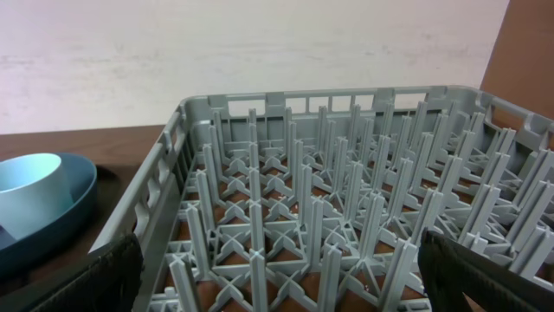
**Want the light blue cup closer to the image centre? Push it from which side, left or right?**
Left

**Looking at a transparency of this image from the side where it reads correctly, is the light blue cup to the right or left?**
Left

